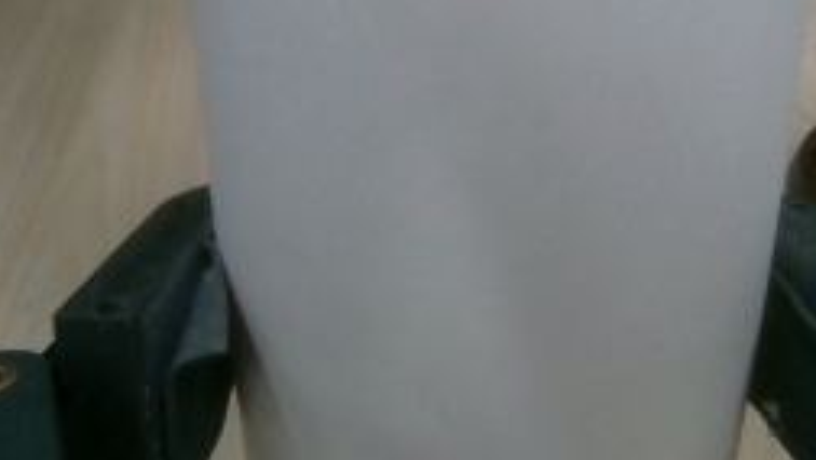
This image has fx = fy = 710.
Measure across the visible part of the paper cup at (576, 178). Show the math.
Actual size ≈ 5.6 cm
Opposite edges: (212, 178), (782, 178)
Apparent size = 782 - 212 = 570 px
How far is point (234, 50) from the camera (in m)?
0.062
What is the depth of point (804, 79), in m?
0.316
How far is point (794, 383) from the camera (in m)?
0.075
